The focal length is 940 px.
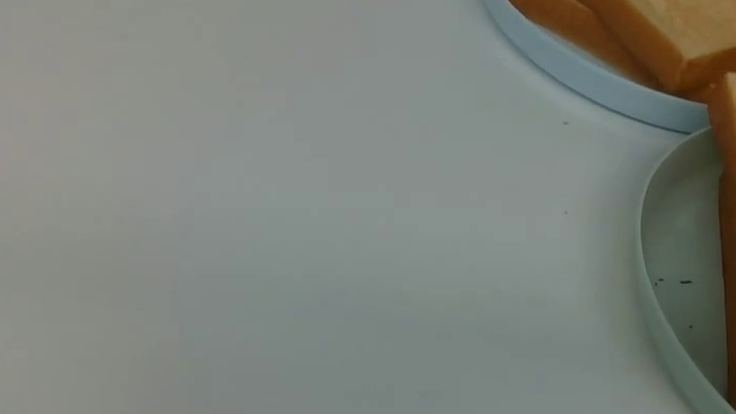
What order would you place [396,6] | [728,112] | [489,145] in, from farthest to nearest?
1. [396,6]
2. [489,145]
3. [728,112]

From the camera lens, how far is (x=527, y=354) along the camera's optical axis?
270mm

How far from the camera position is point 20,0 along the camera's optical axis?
0.349 metres

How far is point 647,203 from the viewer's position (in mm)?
304

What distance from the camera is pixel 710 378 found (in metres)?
0.271

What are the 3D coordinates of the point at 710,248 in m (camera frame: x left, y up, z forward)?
(-0.117, -0.014, 0.313)

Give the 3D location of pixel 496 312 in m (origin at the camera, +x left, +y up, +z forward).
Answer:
(-0.039, -0.032, 0.281)

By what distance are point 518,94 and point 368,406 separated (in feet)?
0.537

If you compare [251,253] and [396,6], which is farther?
[396,6]

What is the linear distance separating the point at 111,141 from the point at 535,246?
0.139 metres

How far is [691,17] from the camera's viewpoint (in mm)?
360

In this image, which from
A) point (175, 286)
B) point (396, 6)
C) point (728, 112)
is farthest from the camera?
point (396, 6)

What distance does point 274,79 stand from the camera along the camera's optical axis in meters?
0.344

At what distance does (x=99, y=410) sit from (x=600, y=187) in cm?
18.8

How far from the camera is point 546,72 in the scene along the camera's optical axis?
1.240 feet

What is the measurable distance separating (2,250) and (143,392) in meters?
0.061

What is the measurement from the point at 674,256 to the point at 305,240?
0.123m

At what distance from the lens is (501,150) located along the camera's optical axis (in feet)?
1.110

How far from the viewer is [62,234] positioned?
0.274m

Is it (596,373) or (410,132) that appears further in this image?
(410,132)

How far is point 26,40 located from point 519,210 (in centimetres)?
17.6

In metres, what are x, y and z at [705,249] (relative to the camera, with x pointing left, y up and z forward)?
(-0.115, -0.014, 0.312)

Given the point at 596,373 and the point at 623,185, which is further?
the point at 623,185
